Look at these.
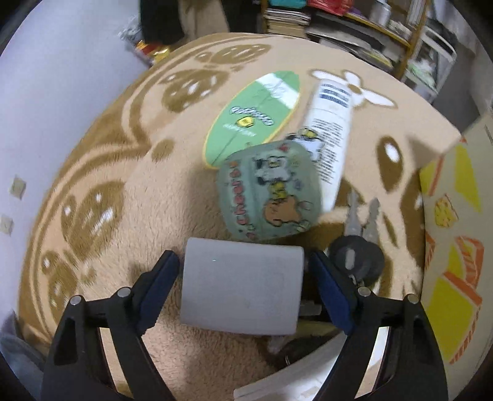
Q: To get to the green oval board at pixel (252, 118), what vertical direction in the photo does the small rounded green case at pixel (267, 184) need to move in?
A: up
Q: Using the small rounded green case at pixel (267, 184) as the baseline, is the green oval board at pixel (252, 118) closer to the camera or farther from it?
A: farther
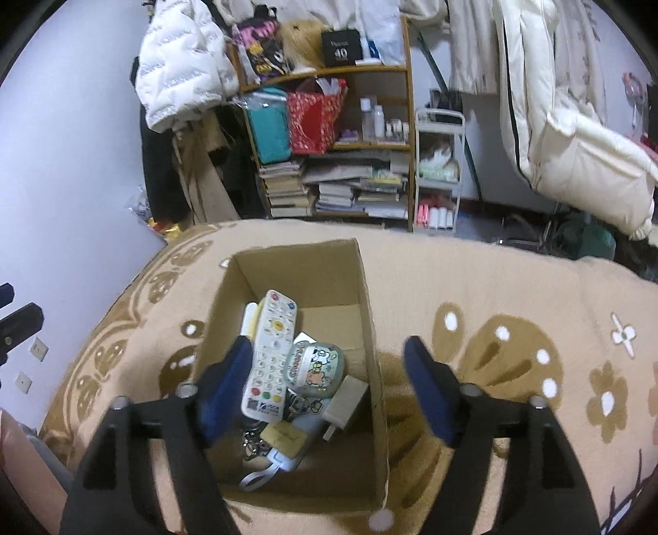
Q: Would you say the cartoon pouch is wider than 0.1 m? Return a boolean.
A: false
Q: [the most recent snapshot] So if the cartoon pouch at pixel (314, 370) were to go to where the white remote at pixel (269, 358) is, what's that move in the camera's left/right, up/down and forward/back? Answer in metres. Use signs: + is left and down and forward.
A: [+0.047, -0.005, +0.016]
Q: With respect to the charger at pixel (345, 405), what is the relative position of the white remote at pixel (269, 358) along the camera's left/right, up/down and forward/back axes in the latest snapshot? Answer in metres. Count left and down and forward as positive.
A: [+0.075, -0.034, +0.032]
